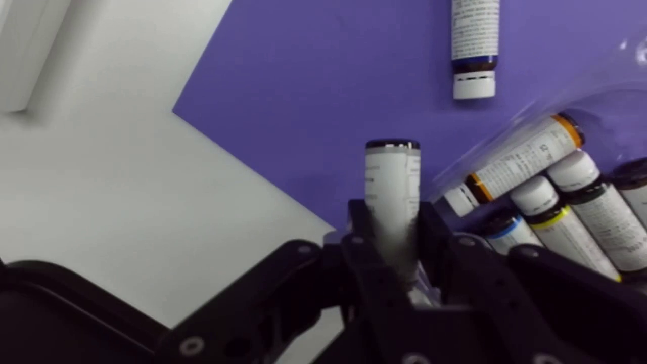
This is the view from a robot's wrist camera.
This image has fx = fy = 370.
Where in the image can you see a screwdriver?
No screwdriver in view, so I can't say.
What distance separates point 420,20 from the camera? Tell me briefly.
Roughly 218 mm.
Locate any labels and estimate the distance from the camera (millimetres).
475,30, 195 mm
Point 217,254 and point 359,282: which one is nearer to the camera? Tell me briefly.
The closer one is point 359,282.
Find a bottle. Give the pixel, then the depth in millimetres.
391,177, 154 mm
